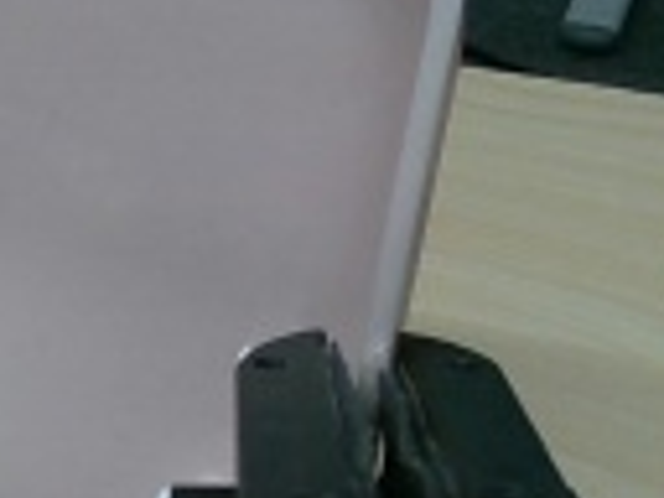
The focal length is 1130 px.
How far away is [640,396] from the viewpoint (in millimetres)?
330

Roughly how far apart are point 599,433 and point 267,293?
0.680ft

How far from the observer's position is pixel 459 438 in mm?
87

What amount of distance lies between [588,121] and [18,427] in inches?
11.65

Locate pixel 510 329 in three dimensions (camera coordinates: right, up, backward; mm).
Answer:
(54, -25, -350)

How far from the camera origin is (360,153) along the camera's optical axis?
0.13m

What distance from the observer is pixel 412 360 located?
0.10 meters

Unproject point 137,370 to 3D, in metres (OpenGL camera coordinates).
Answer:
(-0.026, -0.016, -0.148)

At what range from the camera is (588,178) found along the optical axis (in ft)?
1.29

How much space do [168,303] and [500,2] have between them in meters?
1.41

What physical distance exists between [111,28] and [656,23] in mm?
1380

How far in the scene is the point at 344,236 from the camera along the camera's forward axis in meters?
0.13

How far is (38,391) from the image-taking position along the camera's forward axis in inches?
6.14

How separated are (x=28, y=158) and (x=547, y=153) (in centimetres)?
27.2

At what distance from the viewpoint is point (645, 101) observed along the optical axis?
1.361ft

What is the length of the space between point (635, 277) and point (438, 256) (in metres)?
0.06

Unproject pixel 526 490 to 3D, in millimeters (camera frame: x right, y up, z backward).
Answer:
(14, -17, -79)

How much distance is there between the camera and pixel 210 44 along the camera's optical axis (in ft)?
0.46
